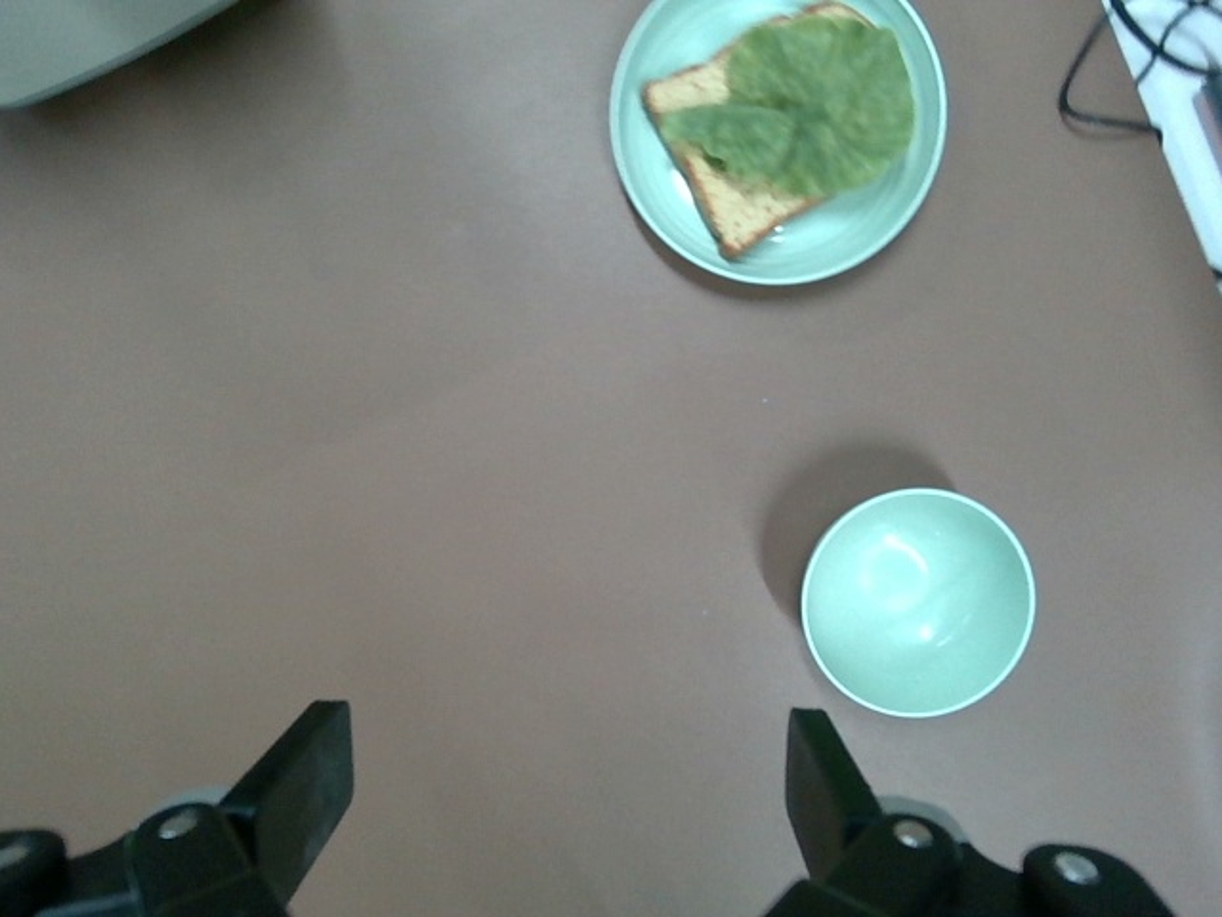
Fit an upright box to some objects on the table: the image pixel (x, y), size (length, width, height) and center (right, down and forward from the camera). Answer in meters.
- mint green bowl: [917, 602], [0.133, 0.126, 0.052], [0.183, 0.085, 0.455] m

